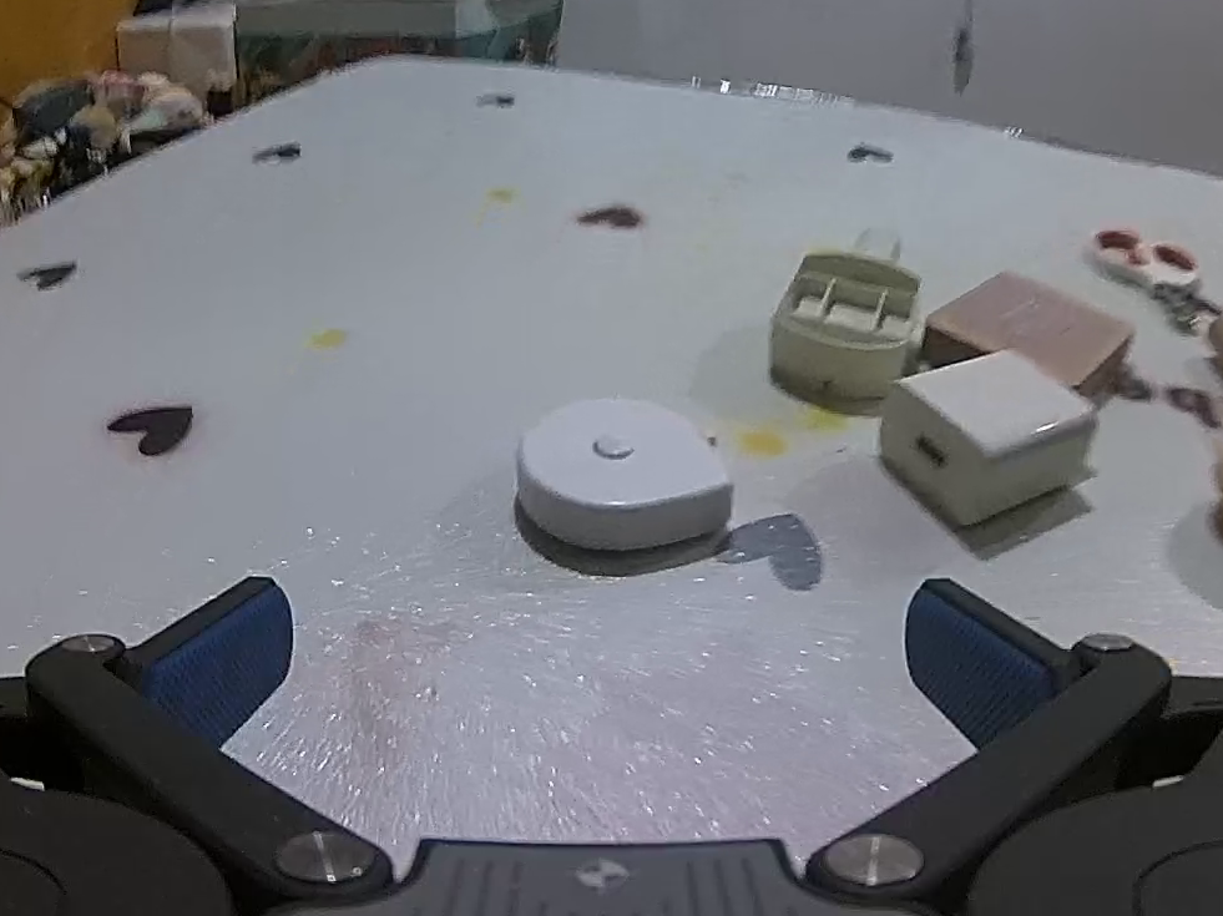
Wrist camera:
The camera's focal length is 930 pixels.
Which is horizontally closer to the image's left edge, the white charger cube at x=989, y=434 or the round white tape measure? the round white tape measure
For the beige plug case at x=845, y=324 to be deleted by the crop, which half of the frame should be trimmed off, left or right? right
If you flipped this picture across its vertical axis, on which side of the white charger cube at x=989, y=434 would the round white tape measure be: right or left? right
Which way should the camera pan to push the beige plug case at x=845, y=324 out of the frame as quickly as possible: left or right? left
